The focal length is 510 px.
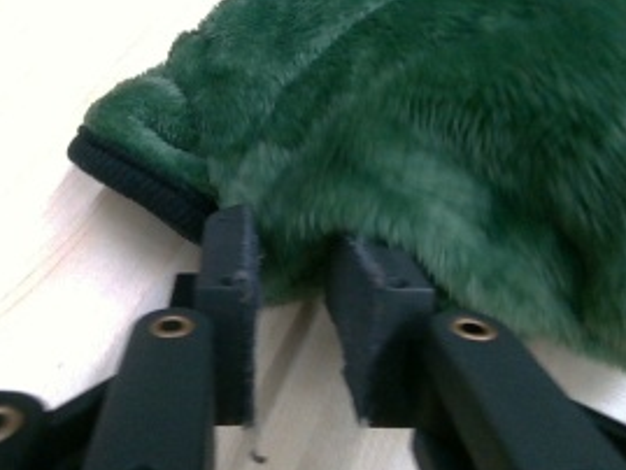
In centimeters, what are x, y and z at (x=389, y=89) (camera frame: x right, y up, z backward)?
(1.3, 2.6, -9.1)

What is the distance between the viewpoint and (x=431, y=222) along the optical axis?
9.0 cm

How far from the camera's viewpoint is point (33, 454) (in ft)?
0.18

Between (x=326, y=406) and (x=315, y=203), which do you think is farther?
(x=326, y=406)

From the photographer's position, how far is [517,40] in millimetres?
87

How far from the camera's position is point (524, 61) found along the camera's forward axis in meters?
0.09

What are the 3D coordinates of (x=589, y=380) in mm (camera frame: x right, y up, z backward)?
(60, -32, -120)

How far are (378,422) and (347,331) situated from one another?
0.01 meters

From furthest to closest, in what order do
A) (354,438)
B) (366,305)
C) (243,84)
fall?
1. (354,438)
2. (243,84)
3. (366,305)

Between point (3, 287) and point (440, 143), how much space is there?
12.2cm

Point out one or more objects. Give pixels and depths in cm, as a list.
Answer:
- black hem [131, 184]: 11.7 cm
- cloth [501, 133]: 8.7 cm

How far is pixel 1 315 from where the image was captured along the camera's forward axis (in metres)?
0.13

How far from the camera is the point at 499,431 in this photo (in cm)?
5.7

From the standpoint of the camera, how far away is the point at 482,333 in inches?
2.96

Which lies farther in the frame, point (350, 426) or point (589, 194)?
point (350, 426)

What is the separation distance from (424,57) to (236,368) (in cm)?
6.2

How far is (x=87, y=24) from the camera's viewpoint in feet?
0.60

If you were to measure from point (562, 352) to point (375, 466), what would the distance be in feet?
0.17
